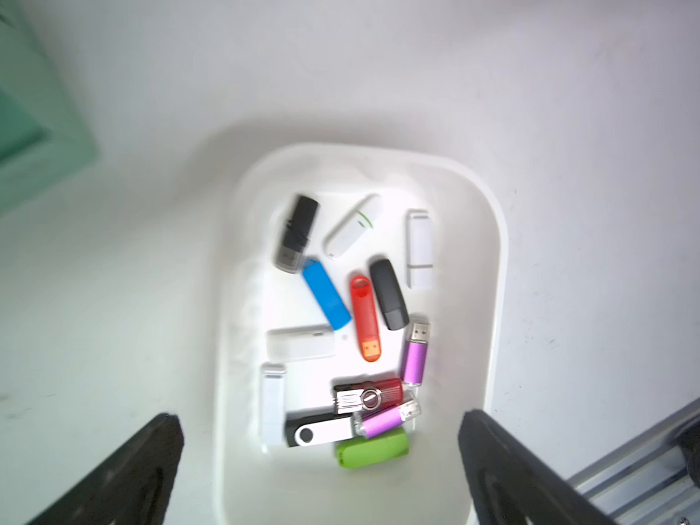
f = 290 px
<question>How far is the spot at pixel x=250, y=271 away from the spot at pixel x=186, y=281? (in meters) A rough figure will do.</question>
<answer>~0.05 m</answer>
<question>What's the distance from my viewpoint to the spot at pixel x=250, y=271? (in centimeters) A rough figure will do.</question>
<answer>~23 cm</answer>
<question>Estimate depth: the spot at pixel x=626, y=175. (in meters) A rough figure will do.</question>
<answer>~0.26 m</answer>
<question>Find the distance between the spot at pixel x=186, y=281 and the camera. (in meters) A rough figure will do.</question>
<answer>~0.22 m</answer>
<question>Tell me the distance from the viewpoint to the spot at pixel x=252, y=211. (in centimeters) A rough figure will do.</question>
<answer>~22 cm</answer>
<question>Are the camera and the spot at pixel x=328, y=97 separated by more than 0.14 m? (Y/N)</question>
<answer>Y</answer>
